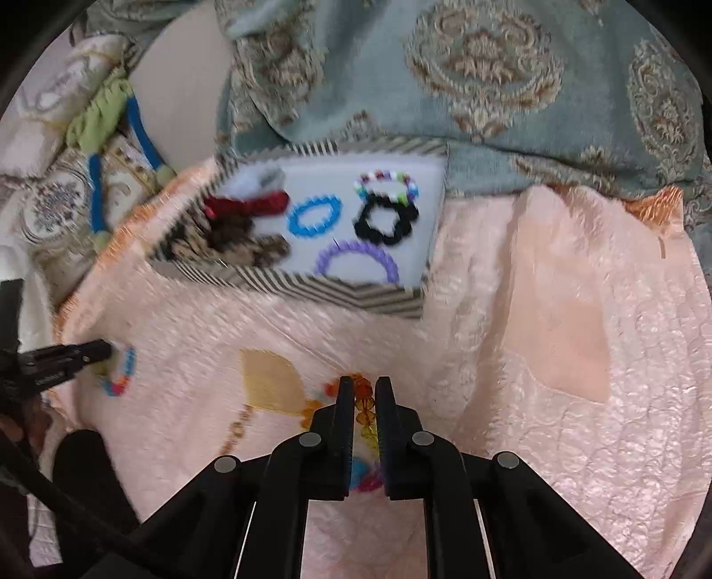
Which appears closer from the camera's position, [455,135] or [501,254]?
[501,254]

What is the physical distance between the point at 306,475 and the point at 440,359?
123mm

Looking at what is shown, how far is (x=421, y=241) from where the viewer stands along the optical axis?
22.4 cm

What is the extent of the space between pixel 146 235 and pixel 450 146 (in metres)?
0.520

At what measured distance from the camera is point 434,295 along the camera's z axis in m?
0.197

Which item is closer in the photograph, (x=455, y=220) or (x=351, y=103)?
(x=455, y=220)

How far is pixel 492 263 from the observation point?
0.651 feet

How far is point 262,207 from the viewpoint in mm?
285

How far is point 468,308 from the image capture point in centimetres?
18.4

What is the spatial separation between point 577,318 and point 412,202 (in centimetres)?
18.8

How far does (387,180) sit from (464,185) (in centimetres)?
8.8

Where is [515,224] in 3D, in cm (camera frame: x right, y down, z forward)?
(13.8, -8.1, 20.5)

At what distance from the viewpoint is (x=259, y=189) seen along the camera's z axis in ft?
0.953

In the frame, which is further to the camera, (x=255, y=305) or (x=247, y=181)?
(x=247, y=181)

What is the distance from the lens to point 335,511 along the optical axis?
0.397 feet

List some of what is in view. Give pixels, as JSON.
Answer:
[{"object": "multicoloured bead bracelet", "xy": [363, 403]}]

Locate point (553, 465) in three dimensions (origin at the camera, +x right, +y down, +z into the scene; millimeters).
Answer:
(112, 86, 110)

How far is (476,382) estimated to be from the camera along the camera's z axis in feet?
0.488
